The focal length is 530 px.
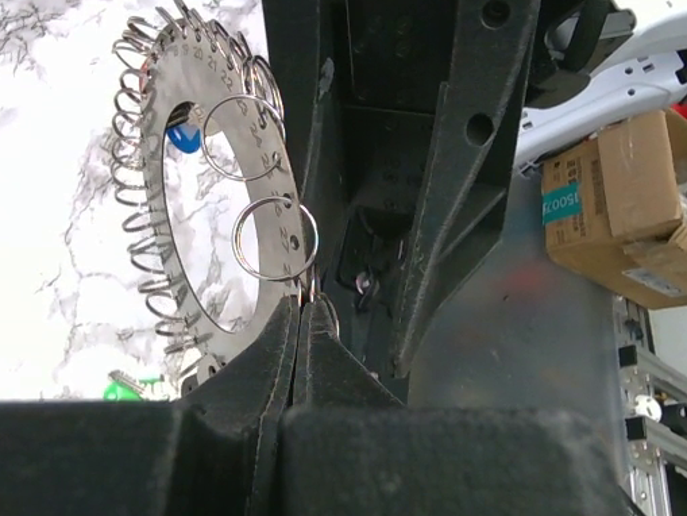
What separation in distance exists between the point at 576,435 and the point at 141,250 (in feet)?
1.444

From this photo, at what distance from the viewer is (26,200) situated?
409 millimetres

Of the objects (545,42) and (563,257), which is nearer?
(545,42)

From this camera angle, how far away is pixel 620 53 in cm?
32.2

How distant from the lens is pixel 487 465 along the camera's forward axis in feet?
0.104

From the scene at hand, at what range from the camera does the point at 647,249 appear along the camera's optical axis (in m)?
0.697

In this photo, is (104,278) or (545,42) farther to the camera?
(104,278)

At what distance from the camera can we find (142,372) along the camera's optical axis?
414 millimetres

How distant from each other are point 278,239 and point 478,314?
1.781ft

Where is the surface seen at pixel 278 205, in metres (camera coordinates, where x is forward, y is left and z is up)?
(0.160, 0.020, 0.016)

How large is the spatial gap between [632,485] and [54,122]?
80.4 centimetres

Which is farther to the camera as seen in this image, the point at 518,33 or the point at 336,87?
the point at 336,87

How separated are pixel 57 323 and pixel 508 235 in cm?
59.3

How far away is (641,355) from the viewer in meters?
0.799

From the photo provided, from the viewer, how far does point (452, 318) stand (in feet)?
2.093

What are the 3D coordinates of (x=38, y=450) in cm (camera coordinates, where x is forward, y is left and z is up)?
(3.1, 1.8, -1.2)

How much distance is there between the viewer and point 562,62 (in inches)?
10.56
